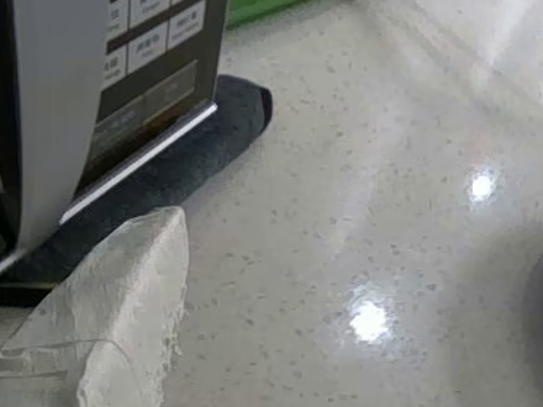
Operator: how far away is pixel (417,99) from the camera in this shot
Reply in plain English.
Robot: That's 48 cm.
Operator: Which is nearest the camera out of pixel (385,159) and pixel (27,5)? Reply in plain English.
Robot: Pixel (27,5) is nearer.
Operator: Guess how far pixel (346,120) is from the lens. Reply in plain English.
Robot: About 46 cm.
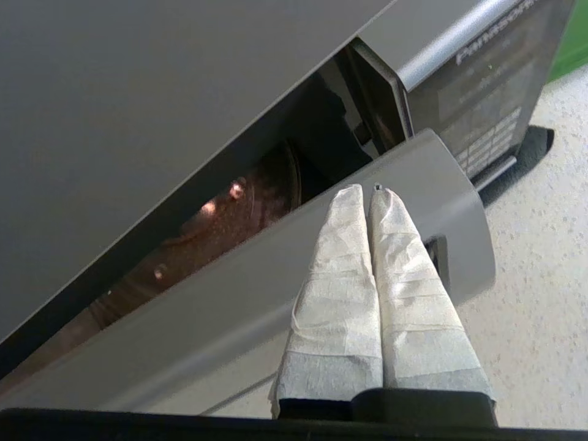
Operator: how far away is the round turntable located at (220,215) from the camera in this shot
Reply in plain English.
Robot: That's 44 cm.
Operator: Which is nearest the camera out of pixel (511,327) and pixel (423,117)? Reply in plain English.
Robot: Pixel (423,117) is nearer.
Operator: Guess how far pixel (512,343) is from the lens. Reply in plain English.
Robot: About 36 cm.
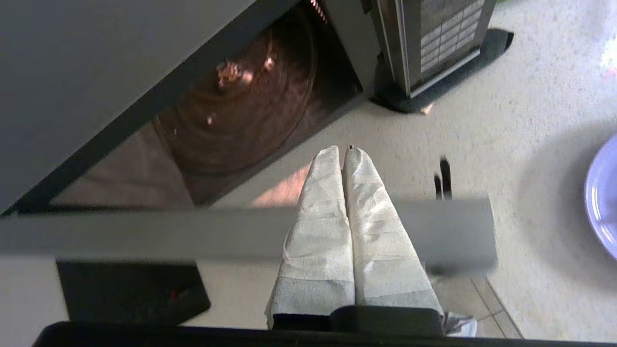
Operator: how far away is pixel (261,16) from the camera in this shot
Reply in plain English.
Robot: That's 21 cm.
Operator: Which is nearest the camera out of the silver-buttoned panel located at (443,33) and pixel (190,302)? Reply in plain English.
Robot: The silver-buttoned panel located at (443,33) is nearer.
Operator: Guess how far pixel (27,169) is from the lens. Reply in plain English.
Robot: About 27 cm.
